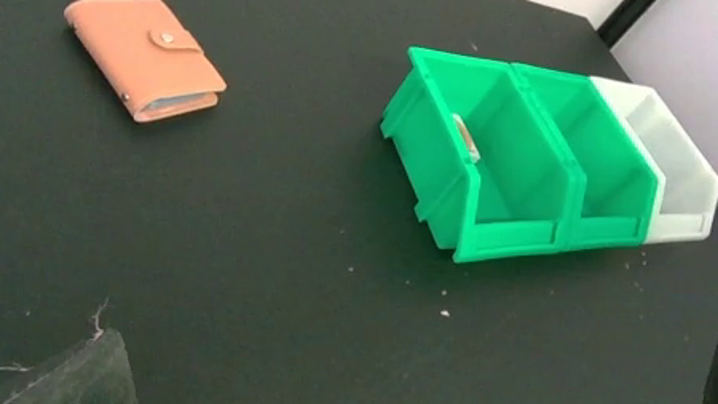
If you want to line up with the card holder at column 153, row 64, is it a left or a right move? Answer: Left.
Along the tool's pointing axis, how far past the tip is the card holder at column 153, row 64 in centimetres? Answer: 36.5 cm.
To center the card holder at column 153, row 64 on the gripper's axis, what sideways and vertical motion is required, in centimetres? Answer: 19.7 cm to the left, then 6.3 cm down.
